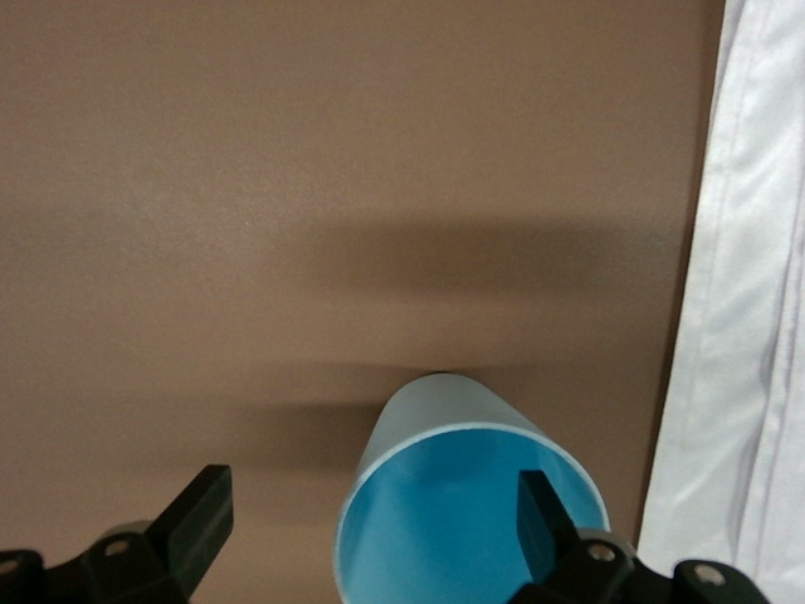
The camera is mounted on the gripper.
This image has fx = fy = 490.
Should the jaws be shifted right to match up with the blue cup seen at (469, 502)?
Yes.
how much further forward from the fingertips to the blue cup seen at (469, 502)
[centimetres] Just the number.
3.9
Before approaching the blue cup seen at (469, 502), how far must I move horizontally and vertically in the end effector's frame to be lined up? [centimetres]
right 3.7, down 2.4
